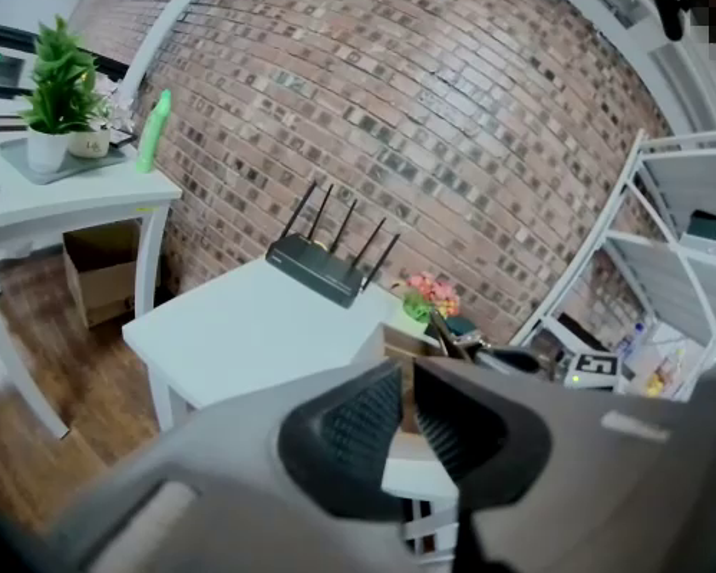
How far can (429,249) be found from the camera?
2.288 feet

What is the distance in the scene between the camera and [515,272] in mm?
673

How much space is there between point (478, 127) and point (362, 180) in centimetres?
43.2

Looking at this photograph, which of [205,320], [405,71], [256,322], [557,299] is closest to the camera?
[205,320]

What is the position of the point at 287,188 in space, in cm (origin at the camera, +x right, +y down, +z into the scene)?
(-25.2, -33.0, 69.7)

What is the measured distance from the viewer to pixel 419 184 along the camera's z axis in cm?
62.5

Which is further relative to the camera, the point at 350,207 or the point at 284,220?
the point at 284,220

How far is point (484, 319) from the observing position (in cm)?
76.3

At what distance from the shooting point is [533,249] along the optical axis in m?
0.63

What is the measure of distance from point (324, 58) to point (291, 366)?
2.966 ft

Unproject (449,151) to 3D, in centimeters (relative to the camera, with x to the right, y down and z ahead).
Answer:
(28.7, -43.0, 56.7)

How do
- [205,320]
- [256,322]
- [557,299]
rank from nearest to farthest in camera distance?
1. [205,320]
2. [256,322]
3. [557,299]

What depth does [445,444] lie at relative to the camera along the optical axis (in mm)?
87

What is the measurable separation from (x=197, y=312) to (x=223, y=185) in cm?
65.6

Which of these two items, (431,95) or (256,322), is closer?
(256,322)

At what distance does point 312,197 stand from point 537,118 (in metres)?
0.85

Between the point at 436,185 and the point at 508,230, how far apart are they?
0.30m

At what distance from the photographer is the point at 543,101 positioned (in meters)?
0.42

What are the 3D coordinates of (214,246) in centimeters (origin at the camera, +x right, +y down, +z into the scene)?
(-60.0, -14.9, 82.9)

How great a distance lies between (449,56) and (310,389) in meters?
0.92

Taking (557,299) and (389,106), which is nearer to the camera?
(389,106)

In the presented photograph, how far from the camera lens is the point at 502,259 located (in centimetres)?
66.5

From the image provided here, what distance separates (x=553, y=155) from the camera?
48.7 cm
